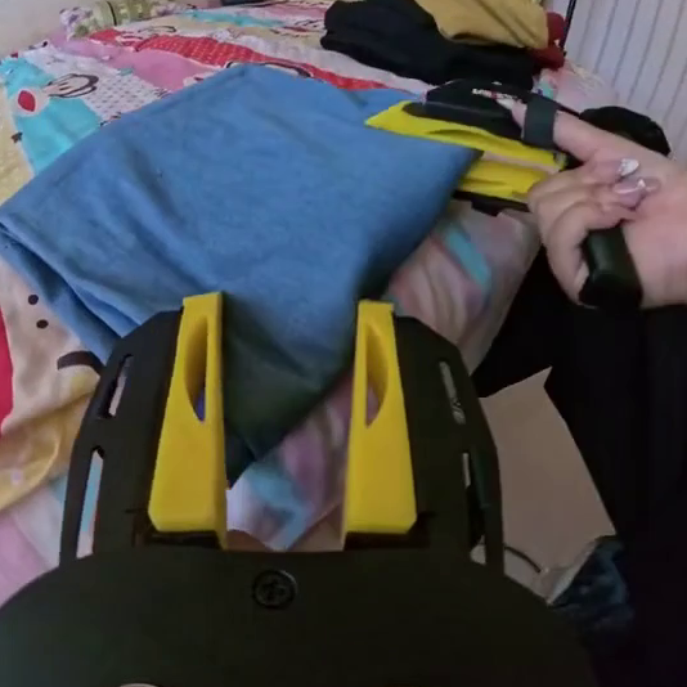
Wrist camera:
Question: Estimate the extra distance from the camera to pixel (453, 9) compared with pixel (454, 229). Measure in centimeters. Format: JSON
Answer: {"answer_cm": 16.0}

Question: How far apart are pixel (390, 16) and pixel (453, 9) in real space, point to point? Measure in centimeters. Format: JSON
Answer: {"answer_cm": 11.8}

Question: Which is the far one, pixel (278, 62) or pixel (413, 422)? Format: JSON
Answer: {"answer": "pixel (278, 62)"}

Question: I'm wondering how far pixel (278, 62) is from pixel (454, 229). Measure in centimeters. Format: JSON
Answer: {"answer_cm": 49.1}

